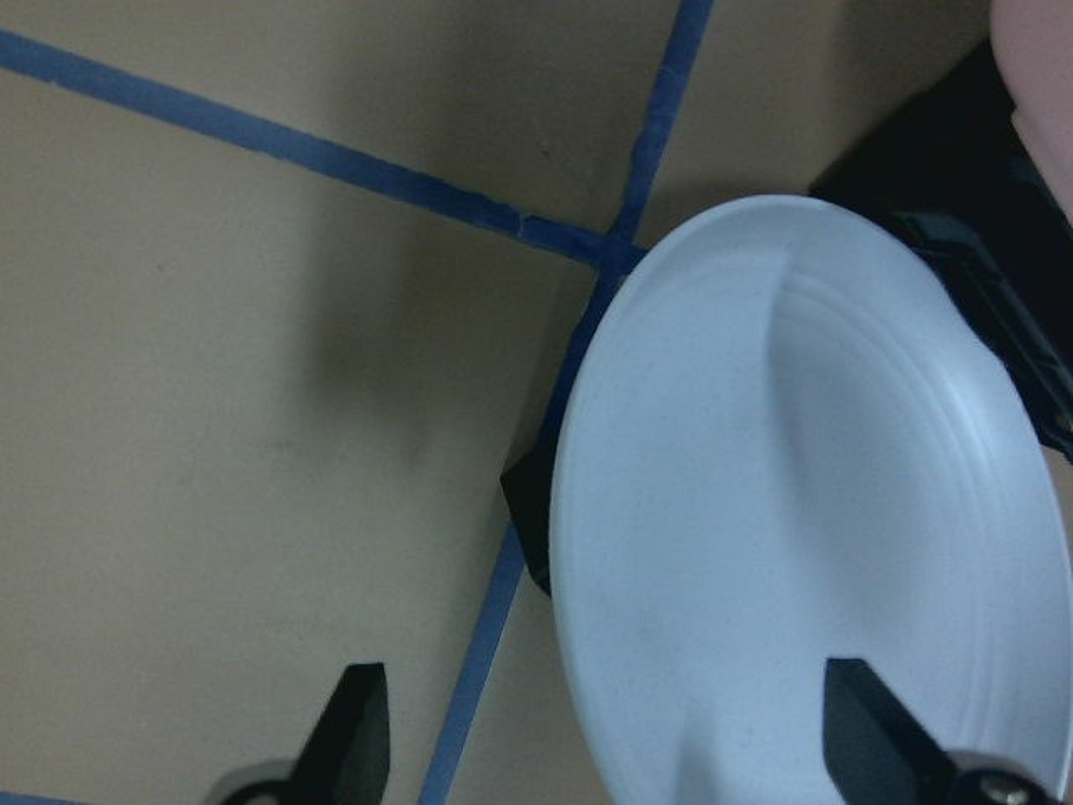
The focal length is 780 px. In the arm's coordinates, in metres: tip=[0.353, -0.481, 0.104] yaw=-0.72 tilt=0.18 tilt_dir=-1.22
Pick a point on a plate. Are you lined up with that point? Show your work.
Plate: pixel (802, 478)
Going straight down, the gripper lands at: (580, 635)
Error right in the picture ≈ 0.083 m
Error up in the picture ≈ 0.014 m
Picture right, in the arm's axes = (cos(yaw), sin(yaw)) = (cos(-0.72), sin(-0.72)) = (0.752, -0.659)
Picture up, in the arm's axes = (-sin(yaw), cos(yaw)) = (0.659, 0.752)
Move = error right * picture right + error up * picture up = 0.083 * (0.752, -0.659) + 0.014 * (0.659, 0.752) = (0.072, -0.044) m
Goal = tip + move = (0.353, -0.481) + (0.072, -0.044) = (0.425, -0.525) m
Distance to move = sqrt(0.072^2 + (-0.044)^2) = 0.084 m
Lined up (within 0.02 m)? 0.084 >= 0.02, so no
